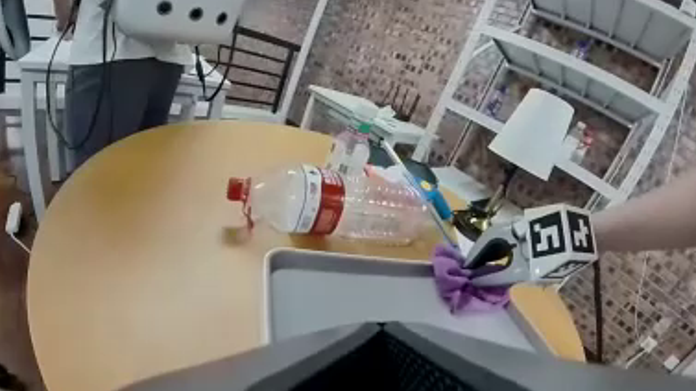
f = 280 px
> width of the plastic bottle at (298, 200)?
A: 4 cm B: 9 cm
B: 9 cm
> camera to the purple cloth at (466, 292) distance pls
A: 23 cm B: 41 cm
B: 41 cm
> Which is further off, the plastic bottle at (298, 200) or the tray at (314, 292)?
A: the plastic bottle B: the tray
A: the plastic bottle
